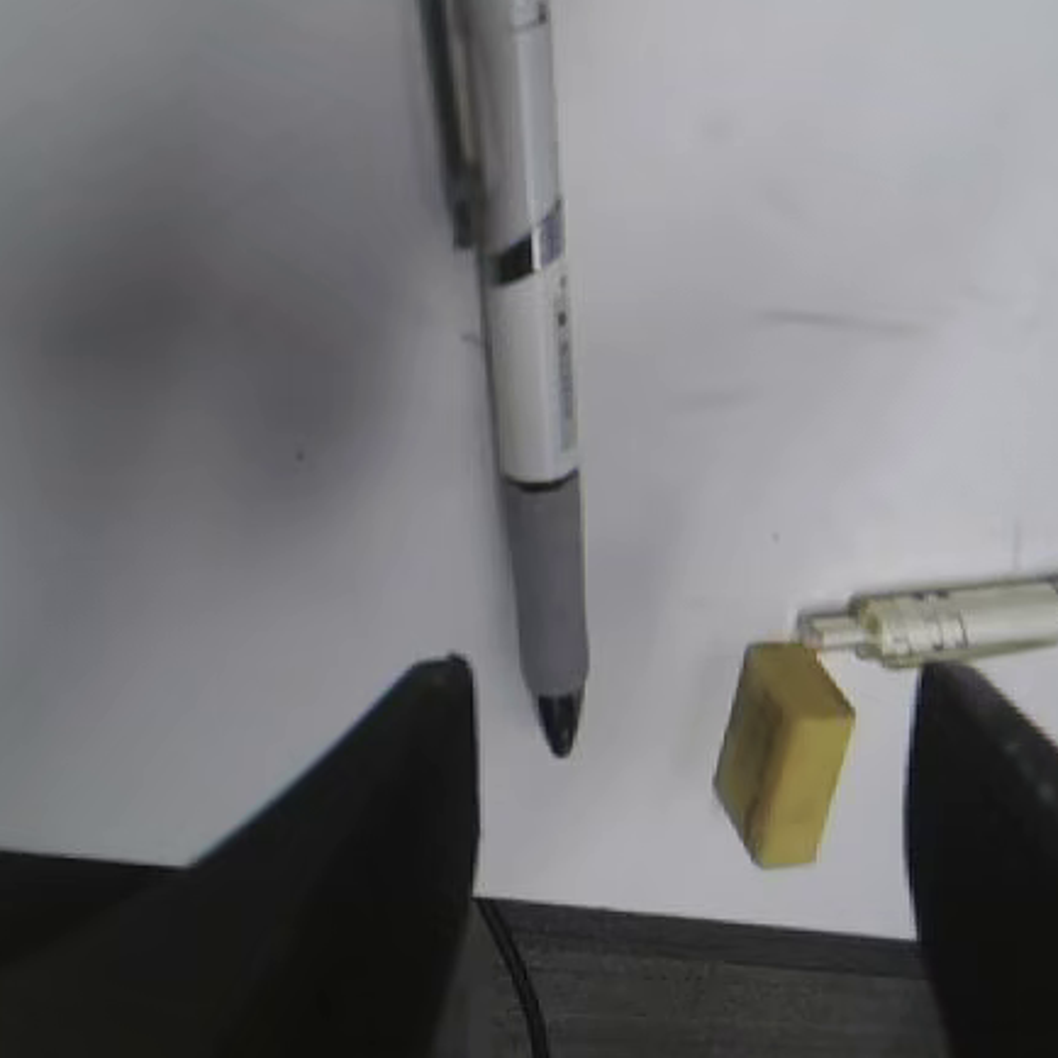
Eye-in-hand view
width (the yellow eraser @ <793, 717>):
2.2 centimeters
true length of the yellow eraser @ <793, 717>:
3.8 centimeters
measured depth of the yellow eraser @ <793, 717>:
20.4 centimeters
